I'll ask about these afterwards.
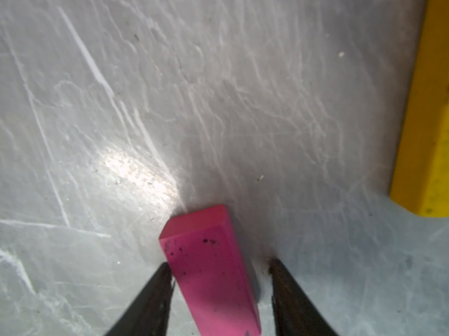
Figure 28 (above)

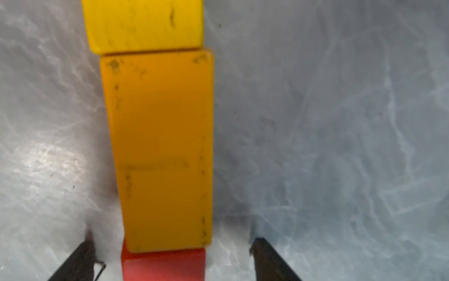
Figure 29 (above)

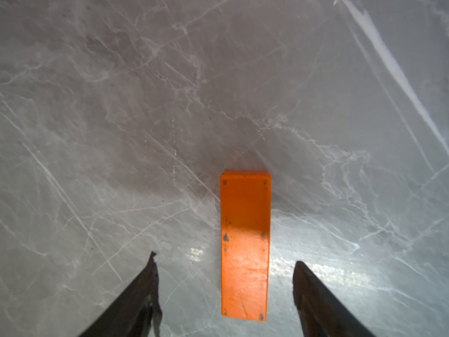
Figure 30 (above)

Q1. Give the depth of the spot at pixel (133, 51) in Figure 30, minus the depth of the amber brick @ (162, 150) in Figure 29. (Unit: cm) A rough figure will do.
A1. 5 cm

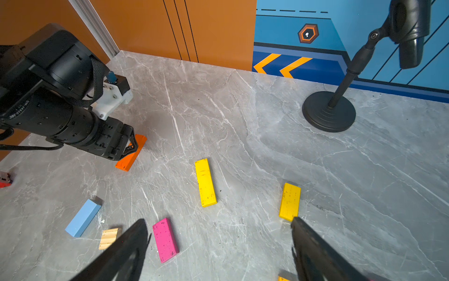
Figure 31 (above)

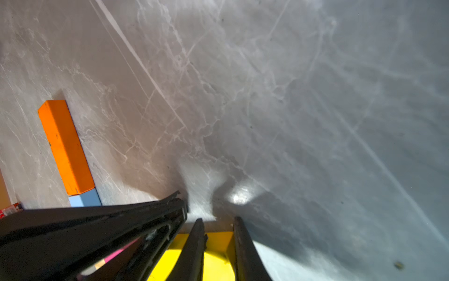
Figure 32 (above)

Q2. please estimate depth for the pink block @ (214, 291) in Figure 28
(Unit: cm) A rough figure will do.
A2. 8 cm

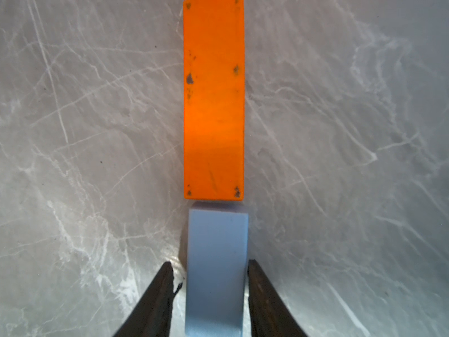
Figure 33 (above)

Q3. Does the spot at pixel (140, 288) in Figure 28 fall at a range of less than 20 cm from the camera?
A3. yes

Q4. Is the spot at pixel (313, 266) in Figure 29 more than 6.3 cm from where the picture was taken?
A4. yes

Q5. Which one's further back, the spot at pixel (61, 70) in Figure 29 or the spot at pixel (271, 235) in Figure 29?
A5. the spot at pixel (271, 235) in Figure 29

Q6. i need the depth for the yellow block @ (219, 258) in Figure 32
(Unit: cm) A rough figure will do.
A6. 9 cm

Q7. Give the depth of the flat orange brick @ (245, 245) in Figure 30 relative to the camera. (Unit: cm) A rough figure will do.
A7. 11 cm

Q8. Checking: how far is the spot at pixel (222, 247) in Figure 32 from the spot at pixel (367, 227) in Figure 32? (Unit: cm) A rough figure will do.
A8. 7 cm

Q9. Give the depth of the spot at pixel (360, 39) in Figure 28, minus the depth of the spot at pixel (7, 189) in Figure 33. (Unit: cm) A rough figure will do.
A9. -4 cm

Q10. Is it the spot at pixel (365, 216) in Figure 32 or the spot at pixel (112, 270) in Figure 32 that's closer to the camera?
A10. the spot at pixel (365, 216) in Figure 32

